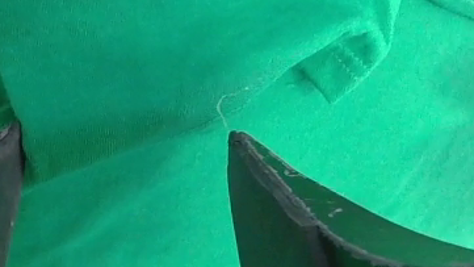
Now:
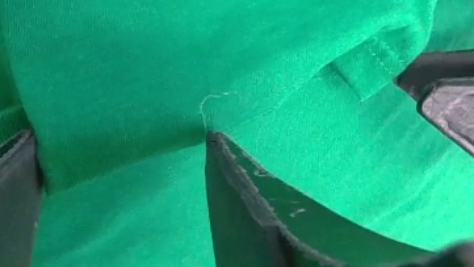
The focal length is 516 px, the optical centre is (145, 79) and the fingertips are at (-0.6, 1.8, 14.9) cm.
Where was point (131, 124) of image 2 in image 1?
[112, 119]
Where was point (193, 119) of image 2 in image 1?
[168, 114]
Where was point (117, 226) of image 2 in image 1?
[104, 222]
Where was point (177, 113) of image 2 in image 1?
[154, 109]
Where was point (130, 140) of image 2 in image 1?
[111, 133]
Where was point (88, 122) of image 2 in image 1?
[71, 118]
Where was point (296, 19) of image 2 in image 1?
[262, 25]
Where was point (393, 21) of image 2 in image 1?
[353, 28]
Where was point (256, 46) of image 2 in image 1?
[226, 50]
